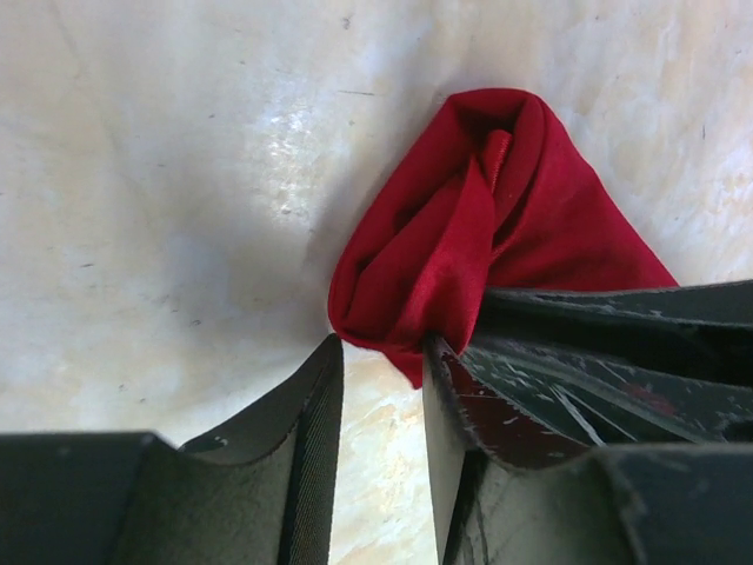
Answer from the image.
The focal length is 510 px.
to reach the cloth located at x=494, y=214 do the jaws go right?
Answer:
yes
How far away along the pointing direction is the cloth from the gripper fingertips? Reply in plain English.
Answer:
About 1.1in.
